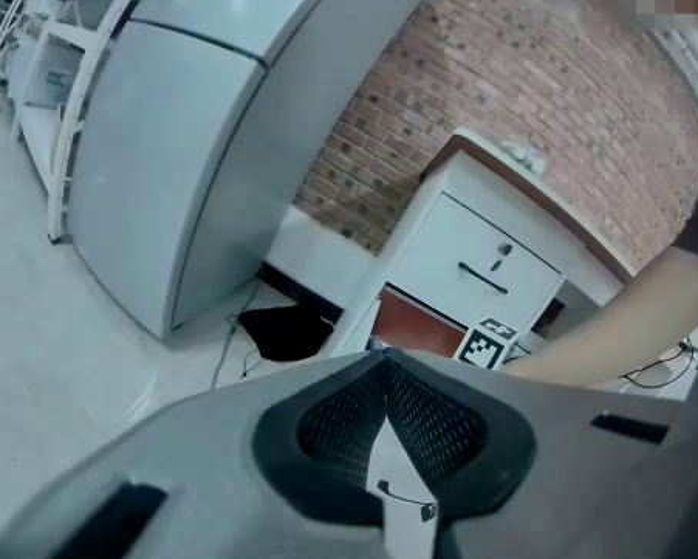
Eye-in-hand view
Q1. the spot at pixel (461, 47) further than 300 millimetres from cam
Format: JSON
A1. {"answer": true}

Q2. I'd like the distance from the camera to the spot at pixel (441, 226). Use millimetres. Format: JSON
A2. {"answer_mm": 371}

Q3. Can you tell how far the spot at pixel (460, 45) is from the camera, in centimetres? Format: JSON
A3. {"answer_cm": 58.6}

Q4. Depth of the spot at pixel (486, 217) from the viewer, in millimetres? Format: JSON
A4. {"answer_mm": 350}

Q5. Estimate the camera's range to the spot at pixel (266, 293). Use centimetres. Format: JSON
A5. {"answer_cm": 96.2}

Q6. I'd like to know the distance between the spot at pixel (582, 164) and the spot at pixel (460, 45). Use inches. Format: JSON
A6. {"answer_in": 30.0}

